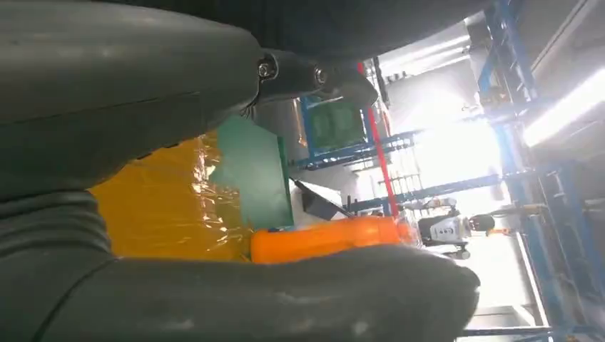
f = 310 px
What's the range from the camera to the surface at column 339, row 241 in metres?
0.525
